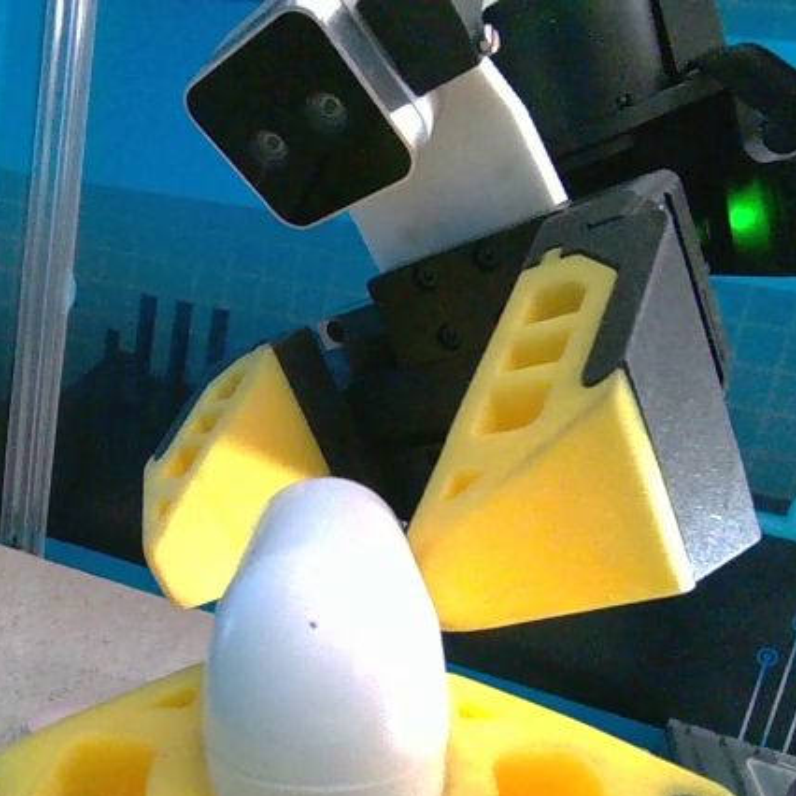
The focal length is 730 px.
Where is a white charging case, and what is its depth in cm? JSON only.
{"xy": [324, 694], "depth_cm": 5.5}
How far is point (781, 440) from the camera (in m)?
0.623
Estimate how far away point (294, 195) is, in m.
0.156
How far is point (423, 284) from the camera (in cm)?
16.5
